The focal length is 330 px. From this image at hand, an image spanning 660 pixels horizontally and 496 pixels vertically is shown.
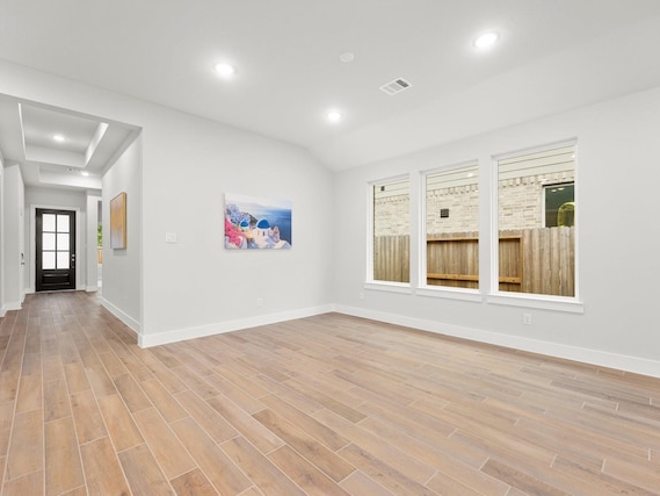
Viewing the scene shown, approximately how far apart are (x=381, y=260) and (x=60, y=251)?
352 inches

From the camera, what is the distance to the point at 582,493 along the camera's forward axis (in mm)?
1525

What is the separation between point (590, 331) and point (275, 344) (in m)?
3.36

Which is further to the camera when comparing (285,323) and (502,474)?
(285,323)

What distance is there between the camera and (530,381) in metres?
2.81

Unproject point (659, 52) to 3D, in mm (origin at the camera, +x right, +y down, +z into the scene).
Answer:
(2704, -1601, 2659)

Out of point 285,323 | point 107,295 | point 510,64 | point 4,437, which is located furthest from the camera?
point 107,295

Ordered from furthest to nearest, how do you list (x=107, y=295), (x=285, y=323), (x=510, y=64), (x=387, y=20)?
(x=107, y=295)
(x=285, y=323)
(x=510, y=64)
(x=387, y=20)

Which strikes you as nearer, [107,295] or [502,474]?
[502,474]

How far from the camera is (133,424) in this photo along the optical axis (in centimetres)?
213

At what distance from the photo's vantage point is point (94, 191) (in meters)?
8.72

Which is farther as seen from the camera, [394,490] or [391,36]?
[391,36]

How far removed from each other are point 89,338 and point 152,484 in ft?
11.1

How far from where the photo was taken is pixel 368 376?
2.93 metres

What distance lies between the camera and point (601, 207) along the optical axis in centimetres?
324

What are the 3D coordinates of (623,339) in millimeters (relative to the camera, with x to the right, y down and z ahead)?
(2794, 873, 3087)

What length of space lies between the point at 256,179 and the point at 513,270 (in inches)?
158

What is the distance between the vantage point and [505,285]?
15.8 ft

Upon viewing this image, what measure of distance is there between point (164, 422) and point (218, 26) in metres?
2.93

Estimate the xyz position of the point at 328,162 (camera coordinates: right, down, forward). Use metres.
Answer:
(-0.02, -1.52, 5.75)

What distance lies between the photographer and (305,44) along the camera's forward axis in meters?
2.79

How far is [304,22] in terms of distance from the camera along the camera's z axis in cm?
252

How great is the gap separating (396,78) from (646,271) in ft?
9.83
